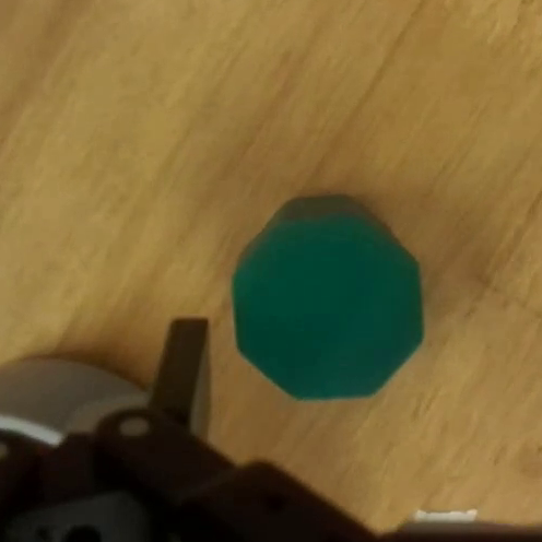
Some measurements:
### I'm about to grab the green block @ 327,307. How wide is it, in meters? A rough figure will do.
0.04

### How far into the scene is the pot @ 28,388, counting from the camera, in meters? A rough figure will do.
0.17

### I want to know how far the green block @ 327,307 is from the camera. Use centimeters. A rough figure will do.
15

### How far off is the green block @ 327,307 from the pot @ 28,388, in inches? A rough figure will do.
3

